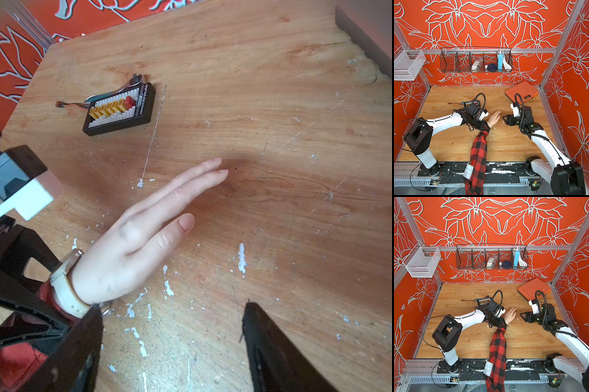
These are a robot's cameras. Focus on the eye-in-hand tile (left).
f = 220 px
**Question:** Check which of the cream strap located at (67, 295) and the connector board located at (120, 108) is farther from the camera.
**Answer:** The connector board.

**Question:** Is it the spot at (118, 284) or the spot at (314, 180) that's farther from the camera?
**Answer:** The spot at (314, 180).

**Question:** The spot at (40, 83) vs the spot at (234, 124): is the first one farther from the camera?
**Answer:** Yep.

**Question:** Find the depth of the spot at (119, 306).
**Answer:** 268 mm.

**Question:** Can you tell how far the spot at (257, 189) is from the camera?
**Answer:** 259 mm.

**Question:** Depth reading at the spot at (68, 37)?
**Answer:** 655 mm.

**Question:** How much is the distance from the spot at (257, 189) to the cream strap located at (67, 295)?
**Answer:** 216 mm.

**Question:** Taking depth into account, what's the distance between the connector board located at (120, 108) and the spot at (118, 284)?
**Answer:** 297 mm.

